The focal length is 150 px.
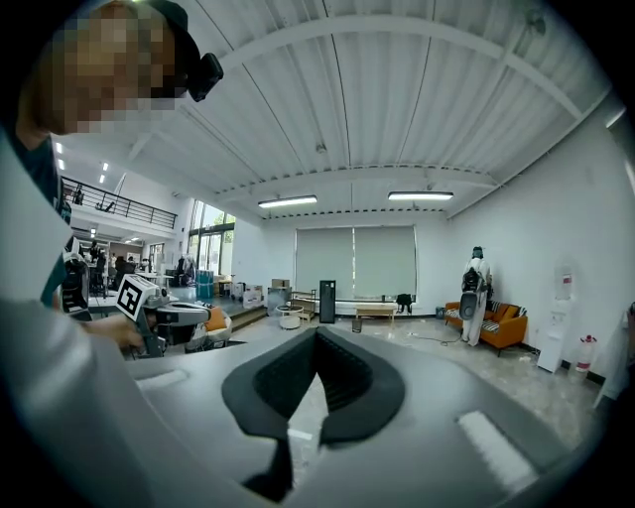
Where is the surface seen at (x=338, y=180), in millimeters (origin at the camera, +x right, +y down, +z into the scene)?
(378, -1238, 2325)

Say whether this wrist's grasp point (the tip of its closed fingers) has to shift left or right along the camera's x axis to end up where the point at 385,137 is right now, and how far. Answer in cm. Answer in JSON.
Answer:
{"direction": "right", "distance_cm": 89.9}

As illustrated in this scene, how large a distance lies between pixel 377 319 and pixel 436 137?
4120 mm

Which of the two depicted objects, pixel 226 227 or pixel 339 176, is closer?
pixel 339 176

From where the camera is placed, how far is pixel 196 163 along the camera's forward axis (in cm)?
188.3

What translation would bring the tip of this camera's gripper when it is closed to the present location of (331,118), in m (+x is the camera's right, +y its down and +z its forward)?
(0.186, -1.591, 1.242)

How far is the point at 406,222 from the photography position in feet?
13.022

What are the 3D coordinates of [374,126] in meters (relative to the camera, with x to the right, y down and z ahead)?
(0.696, -1.527, 1.399)

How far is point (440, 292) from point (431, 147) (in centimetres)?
380.2

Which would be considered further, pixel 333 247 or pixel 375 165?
pixel 333 247

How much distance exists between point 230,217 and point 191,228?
291.8cm

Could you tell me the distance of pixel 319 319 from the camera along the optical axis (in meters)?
3.715

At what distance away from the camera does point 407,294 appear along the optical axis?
3765 millimetres

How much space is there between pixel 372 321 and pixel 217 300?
476.5cm

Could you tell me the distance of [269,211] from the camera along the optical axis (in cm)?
433.8

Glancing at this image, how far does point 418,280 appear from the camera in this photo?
12.338ft

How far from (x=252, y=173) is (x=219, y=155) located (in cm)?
66.1

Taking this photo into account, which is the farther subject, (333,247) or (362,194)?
(333,247)

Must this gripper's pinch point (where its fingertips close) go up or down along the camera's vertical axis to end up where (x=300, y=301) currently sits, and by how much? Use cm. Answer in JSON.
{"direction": "down", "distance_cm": 126.4}

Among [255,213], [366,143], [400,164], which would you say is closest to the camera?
[366,143]

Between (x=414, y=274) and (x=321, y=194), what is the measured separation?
341.7 cm

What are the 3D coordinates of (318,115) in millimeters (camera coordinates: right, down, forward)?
(33, -1547, 1316)

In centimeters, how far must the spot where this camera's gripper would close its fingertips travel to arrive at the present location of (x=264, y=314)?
451.1

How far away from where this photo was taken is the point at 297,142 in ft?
5.719

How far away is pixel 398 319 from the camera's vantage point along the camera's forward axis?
3.636 metres

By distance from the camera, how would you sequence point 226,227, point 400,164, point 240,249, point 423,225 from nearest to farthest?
point 400,164
point 423,225
point 240,249
point 226,227

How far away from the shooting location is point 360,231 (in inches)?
173.48
